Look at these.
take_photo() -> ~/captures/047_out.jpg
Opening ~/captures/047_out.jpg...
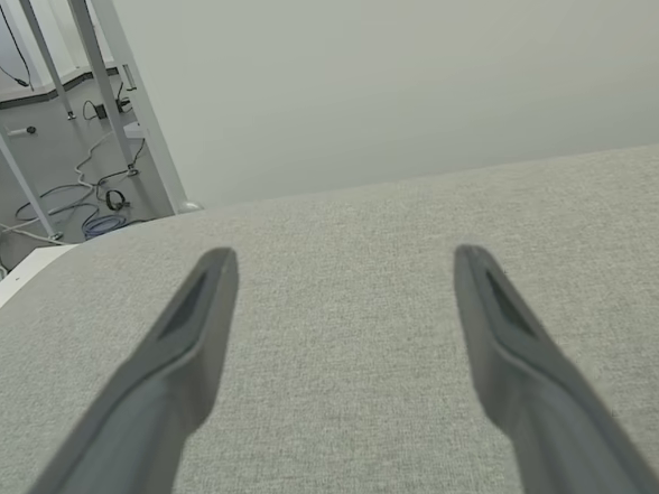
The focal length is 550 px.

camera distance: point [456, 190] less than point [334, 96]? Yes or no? yes
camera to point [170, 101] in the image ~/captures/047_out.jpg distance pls around 74.2 centimeters
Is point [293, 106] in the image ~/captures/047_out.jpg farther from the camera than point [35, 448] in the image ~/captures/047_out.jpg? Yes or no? yes
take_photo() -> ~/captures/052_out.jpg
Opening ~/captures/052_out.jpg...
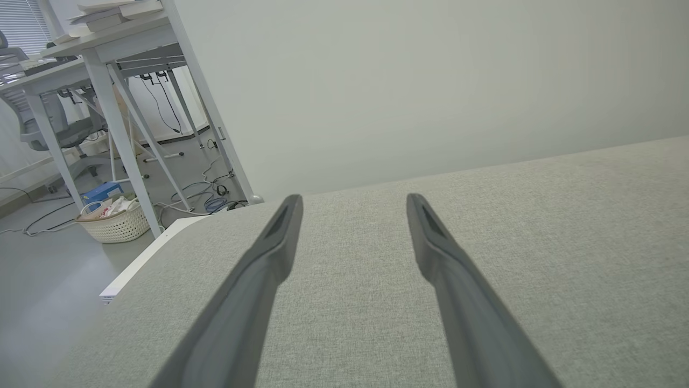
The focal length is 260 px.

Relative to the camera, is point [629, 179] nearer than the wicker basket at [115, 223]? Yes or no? yes
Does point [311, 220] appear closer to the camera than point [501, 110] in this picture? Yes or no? yes
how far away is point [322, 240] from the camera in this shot around 33.9 centimeters
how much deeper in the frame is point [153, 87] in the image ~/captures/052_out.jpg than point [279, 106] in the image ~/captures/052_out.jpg around 173.1 centimeters
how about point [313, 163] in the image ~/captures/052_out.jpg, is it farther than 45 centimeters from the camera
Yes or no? yes
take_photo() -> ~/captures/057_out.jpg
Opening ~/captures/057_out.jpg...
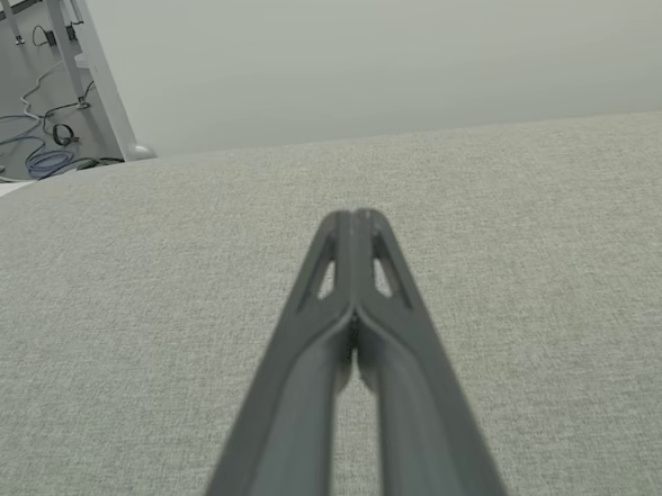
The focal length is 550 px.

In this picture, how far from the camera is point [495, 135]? around 44.7 centimeters
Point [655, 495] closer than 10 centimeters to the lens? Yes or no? no
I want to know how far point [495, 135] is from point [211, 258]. around 25.4 centimeters
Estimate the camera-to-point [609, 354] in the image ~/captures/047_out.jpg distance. around 26.3 centimeters
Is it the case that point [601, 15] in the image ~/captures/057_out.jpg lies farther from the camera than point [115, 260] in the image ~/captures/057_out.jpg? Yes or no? yes
